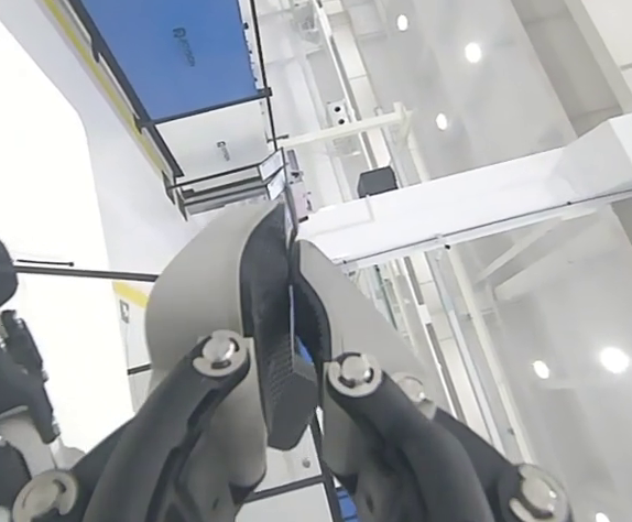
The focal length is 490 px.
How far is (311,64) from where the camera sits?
458.0 cm

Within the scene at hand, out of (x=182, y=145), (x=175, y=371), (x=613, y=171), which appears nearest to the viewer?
(x=175, y=371)

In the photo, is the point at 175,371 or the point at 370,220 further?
the point at 370,220

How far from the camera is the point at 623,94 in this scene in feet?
8.32

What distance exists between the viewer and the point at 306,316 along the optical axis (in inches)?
4.45

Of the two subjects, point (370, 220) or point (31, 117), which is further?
point (370, 220)

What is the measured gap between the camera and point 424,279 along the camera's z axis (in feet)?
16.11

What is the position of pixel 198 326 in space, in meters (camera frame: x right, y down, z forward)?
(-0.025, 0.013, 0.101)

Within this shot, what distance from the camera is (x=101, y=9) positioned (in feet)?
6.68

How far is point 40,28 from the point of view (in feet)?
6.56

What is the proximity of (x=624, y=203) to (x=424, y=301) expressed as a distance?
2.12 m

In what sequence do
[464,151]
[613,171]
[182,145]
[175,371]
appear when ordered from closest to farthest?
1. [175,371]
2. [613,171]
3. [182,145]
4. [464,151]

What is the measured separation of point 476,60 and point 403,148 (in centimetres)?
113.7

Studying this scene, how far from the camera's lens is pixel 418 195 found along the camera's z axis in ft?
9.23

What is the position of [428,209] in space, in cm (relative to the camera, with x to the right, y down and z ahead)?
(62.2, -31.3, 280.0)

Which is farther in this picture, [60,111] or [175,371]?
[60,111]

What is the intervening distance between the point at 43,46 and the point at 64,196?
6.082 feet

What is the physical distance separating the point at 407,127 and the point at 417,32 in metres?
0.83

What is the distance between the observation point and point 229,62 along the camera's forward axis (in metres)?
2.51

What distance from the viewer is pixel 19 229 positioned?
0.48m

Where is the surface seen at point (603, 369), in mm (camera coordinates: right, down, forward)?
(1929, 693, 3597)

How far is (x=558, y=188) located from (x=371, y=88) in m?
2.47

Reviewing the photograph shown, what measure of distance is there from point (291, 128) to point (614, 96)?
8.664 ft
